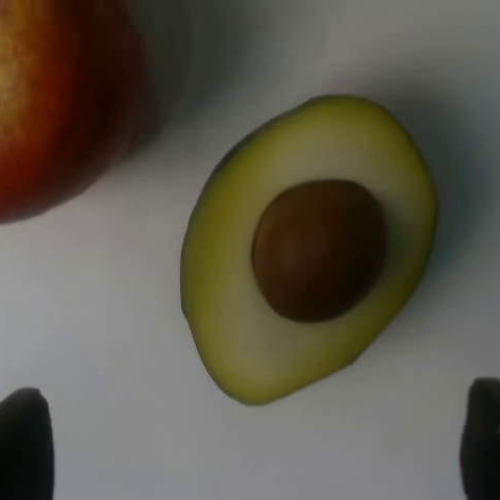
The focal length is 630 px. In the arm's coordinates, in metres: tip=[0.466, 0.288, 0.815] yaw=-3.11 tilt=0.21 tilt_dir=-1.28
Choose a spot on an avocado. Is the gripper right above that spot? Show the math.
Avocado: at (314, 245)
Going straight down, the gripper lands at: (258, 325)
Error right in the picture: about 0.014 m
Error up in the picture: about 0.025 m
Picture right, in the arm's axes = (cos(yaw), sin(yaw)) = (cos(-3.11), sin(-3.11)) = (-1.000, -0.032)
Picture up, in the arm's axes = (-sin(yaw), cos(yaw)) = (0.032, -1.000)
Move = error right * picture right + error up * picture up = 0.014 * (-1.000, -0.032) + 0.025 * (0.032, -1.000) = (-0.013, -0.025) m
New position = tip + move = (0.466, 0.288) + (-0.013, -0.025) = (0.453, 0.263) m
Length of the move = sqrt((-0.013)^2 + (-0.025)^2) = 0.028 m
Lined up (within 0.02 m)? 0.028 >= 0.02, so no
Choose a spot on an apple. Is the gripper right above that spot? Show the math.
Apple: at (6, 103)
Going straight down, the gripper lands at: (258, 325)
Error right in the picture: about -0.053 m
Error up in the picture: about 0.059 m
Picture right, in the arm's axes = (cos(yaw), sin(yaw)) = (cos(-3.11), sin(-3.11)) = (-1.000, -0.032)
Picture up, in the arm's axes = (-sin(yaw), cos(yaw)) = (0.032, -1.000)
Move = error right * picture right + error up * picture up = -0.053 * (-1.000, -0.032) + 0.059 * (0.032, -1.000) = (0.055, -0.057) m
New position = tip + move = (0.466, 0.288) + (0.055, -0.057) = (0.521, 0.231) m
Length of the move = sqrt(0.055^2 + (-0.057)^2) = 0.079 m
Lined up (within 0.02 m)? 0.079 >= 0.02, so no
